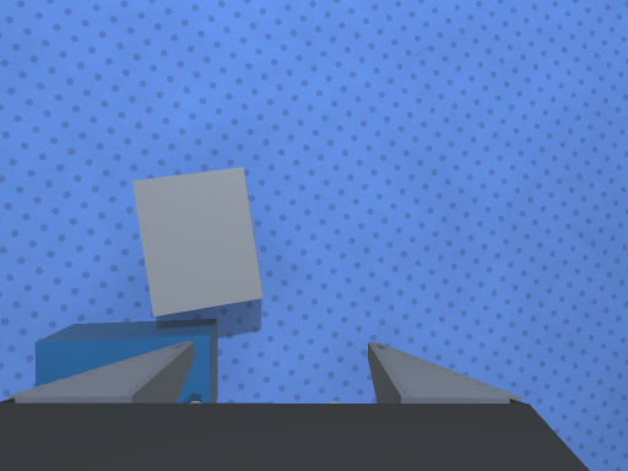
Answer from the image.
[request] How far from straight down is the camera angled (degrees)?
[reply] 8
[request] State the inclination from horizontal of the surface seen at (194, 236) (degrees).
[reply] 0
